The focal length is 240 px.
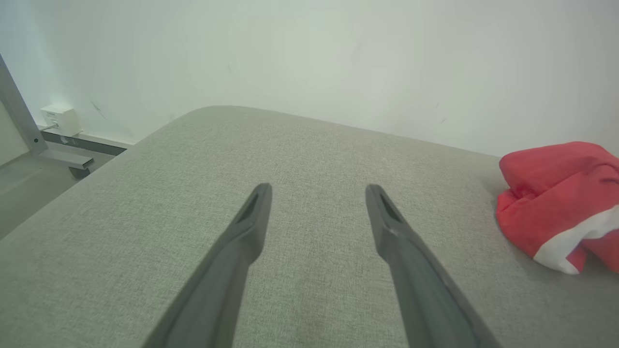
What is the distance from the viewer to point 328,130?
42.4 cm

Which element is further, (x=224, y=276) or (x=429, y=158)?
(x=429, y=158)

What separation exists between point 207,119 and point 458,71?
0.584 meters

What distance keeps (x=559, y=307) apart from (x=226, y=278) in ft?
0.984

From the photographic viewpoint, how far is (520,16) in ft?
1.569

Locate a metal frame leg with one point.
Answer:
(19, 121)

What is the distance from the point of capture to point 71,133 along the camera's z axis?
75.9cm

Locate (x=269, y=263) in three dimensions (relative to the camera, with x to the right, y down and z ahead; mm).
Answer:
(-35, 70, 201)

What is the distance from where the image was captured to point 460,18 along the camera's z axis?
19.54 inches

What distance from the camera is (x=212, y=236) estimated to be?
0.704ft

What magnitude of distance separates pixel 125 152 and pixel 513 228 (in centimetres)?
50.6

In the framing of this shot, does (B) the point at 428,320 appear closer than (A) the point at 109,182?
Yes

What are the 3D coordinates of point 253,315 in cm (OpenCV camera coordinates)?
(-4.2, 9.9, 17.1)

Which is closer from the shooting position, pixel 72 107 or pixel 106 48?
pixel 106 48

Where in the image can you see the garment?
[564,198]

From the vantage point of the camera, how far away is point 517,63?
52.5 centimetres

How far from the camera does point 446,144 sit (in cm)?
64.9

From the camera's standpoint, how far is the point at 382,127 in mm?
645

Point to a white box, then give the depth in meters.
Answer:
(61,120), 0.722 meters

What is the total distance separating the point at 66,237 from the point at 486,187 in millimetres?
502
